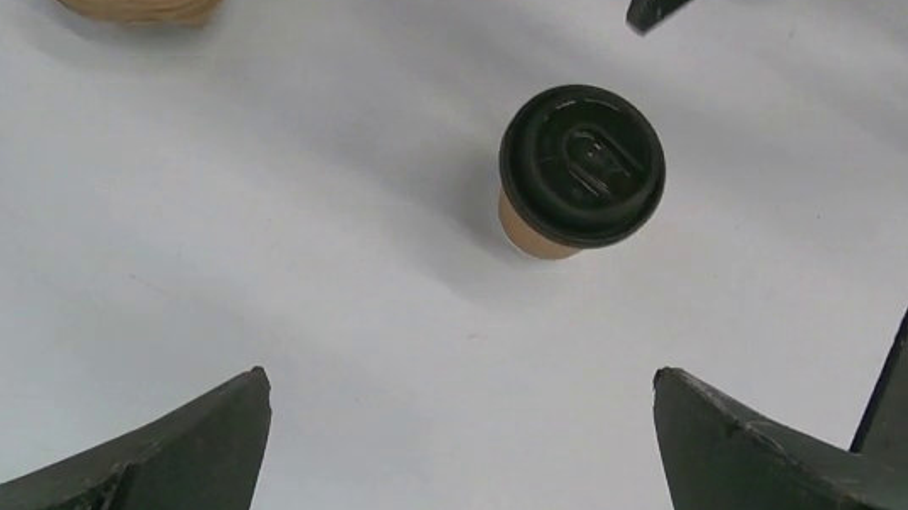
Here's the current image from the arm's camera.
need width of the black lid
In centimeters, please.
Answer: 8.5
